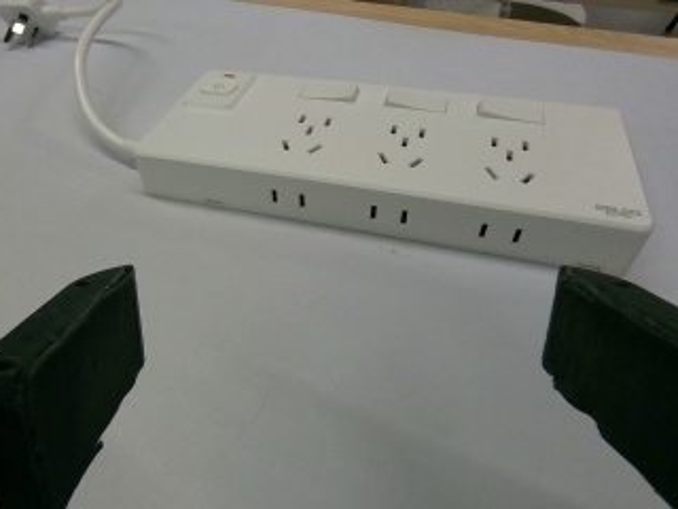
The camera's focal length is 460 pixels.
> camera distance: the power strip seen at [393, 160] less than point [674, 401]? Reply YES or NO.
NO.
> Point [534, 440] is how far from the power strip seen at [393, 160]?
116 mm.
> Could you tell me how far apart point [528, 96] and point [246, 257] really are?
203 mm.
